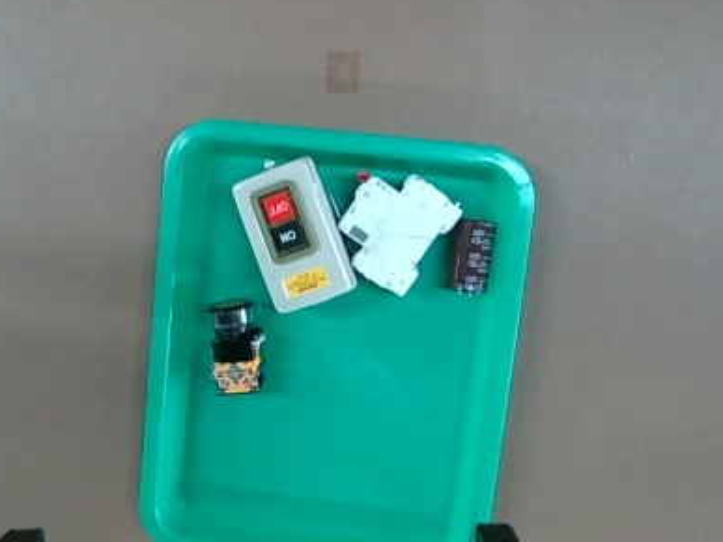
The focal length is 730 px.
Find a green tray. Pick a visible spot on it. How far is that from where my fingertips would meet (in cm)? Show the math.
Where the fingertips would meet: at (264, 539), depth ≈ 16.4 cm
Green tray: at (352, 473), depth ≈ 55.9 cm
Forward = object depth - fingertip depth = 55.9 - 16.4 = 39.5 cm
Right of the fingertips ≈ 4.3 cm
Down from the fingertips ≈ 9.8 cm
Straight-line distance = sqrt(forward^2 + right^2 + down^2) = sqrt(39.5^2 + 4.3^2 + 9.8^2) = 40.9 cm
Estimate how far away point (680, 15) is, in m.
0.49
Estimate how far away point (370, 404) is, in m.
0.55
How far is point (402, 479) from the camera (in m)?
0.56
